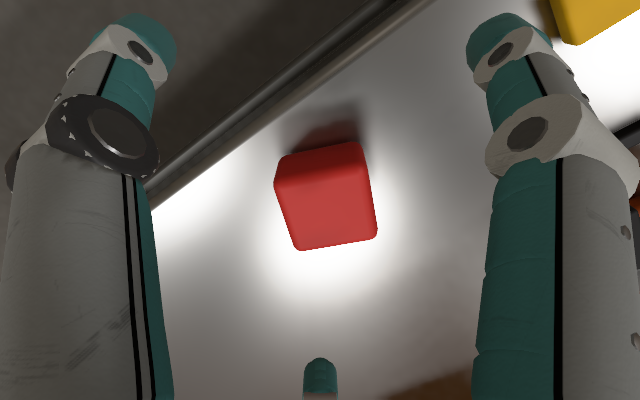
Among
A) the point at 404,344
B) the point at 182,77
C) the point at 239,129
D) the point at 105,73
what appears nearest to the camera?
the point at 105,73

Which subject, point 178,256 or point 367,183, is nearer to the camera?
point 367,183

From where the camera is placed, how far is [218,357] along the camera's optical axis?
428 millimetres

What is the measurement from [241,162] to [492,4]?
0.214 metres

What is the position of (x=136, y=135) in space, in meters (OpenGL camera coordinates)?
(-0.034, 0.012, -0.064)

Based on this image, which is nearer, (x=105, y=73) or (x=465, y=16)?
(x=105, y=73)

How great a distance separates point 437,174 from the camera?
0.289 m

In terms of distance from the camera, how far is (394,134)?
271 mm

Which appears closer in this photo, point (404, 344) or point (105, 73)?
point (105, 73)

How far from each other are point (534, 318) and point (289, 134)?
0.244 meters

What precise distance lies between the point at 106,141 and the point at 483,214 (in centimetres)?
31.5

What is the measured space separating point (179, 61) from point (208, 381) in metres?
0.936

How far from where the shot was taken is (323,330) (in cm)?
39.8

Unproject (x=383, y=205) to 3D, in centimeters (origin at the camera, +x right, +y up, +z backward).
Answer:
(5.7, -0.5, -30.6)

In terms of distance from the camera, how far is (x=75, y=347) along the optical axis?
38 mm

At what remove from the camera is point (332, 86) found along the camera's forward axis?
0.252 meters

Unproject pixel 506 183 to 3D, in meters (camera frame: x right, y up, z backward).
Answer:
(0.032, 0.003, -0.057)

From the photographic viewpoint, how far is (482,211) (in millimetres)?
309

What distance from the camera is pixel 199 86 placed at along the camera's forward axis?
108.2 centimetres

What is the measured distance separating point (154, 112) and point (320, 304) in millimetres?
1019

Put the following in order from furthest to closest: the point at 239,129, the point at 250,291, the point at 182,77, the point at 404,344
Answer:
the point at 182,77 > the point at 404,344 > the point at 250,291 > the point at 239,129

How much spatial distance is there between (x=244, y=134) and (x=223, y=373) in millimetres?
337

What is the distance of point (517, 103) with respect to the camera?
0.220 ft
